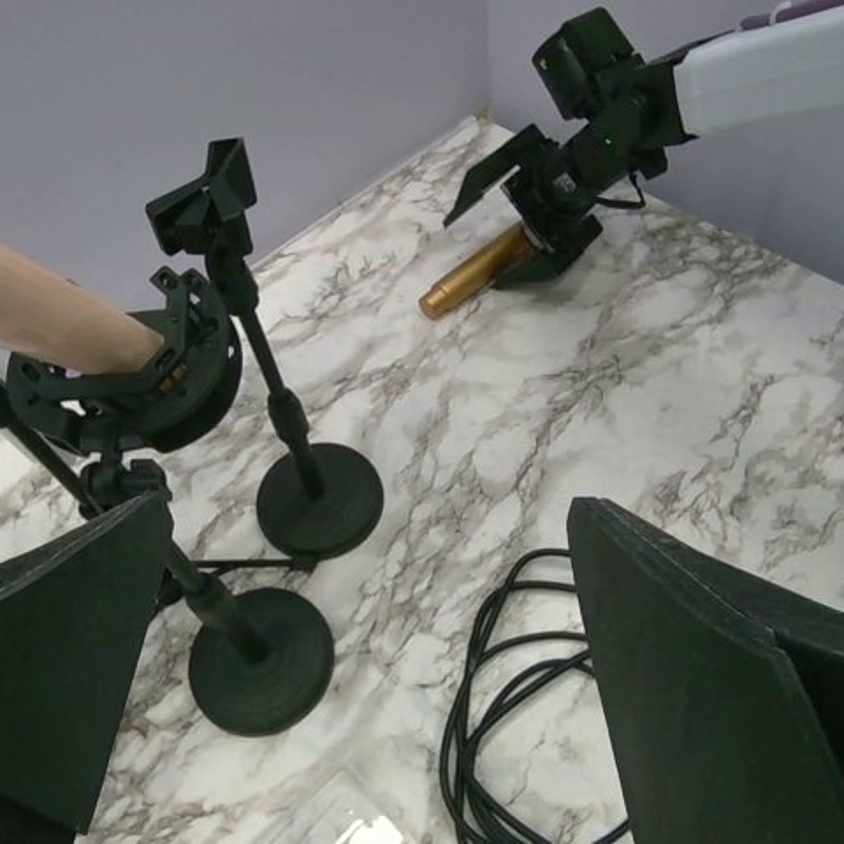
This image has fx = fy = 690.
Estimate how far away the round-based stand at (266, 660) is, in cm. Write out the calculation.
Physical size ≈ 10.9 cm
Endpoints: (207, 717), (319, 610)
Apparent size = √((319 - 207)² + (717 - 610)²) = 155 px
Depth = focal length · physical size / apparent size = 690 · 10.9 / 155 = 48.5 cm
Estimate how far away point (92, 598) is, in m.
0.113
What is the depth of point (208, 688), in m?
0.502
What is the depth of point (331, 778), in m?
0.474
